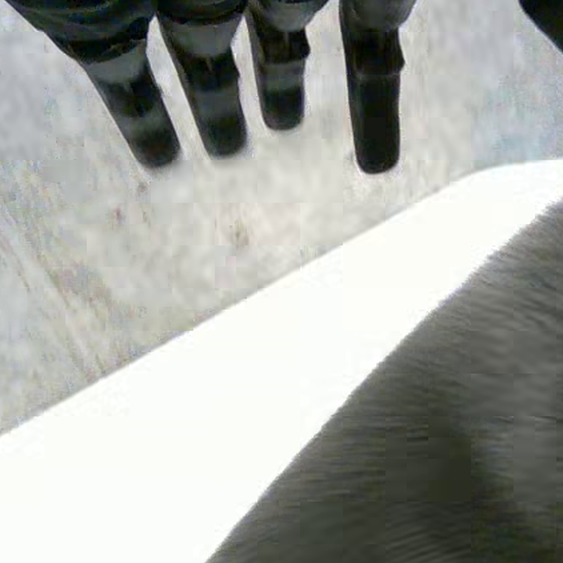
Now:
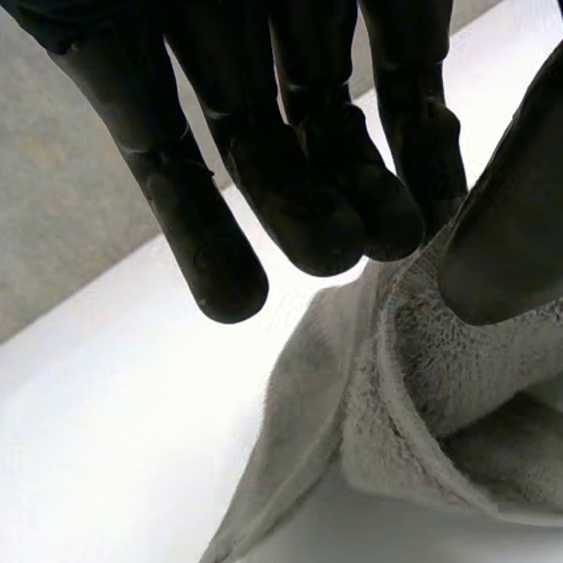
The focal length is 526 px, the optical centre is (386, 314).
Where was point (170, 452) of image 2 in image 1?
out of view
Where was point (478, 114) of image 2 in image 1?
[274, 397]
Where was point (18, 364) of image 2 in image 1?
out of view
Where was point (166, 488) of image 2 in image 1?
out of view
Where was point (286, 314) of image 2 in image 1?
out of view
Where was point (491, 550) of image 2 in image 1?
out of view
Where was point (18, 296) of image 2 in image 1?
out of view
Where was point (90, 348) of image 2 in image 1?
out of view
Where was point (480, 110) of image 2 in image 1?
[278, 391]
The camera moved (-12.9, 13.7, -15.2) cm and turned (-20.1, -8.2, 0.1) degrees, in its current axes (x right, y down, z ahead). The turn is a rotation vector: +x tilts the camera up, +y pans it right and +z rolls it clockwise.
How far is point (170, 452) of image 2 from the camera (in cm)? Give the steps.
Same point in image 1: out of view, so can't triangulate
Depth ≈ 37.2 cm
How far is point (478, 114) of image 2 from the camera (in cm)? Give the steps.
Same point in image 1: (274, 397)
Lens distortion: small
Corrected for the turn = (274, 397) rotated by (20.1, 8.2, -0.1) degrees = (351, 210)
Disparity in x = 351 − 478 = -127 px
Pixels from centre = 351 − 386 = -35 px
Depth = (focal length × move right − pixels from centre × move ahead) ÷ disparity = (526 × (-12.9) − (-35) × (-15.2)) ÷ (-127) = (-6785.4 − 532) ÷ (-127) = -7317.4 ÷ (-127) = 57.6 cm
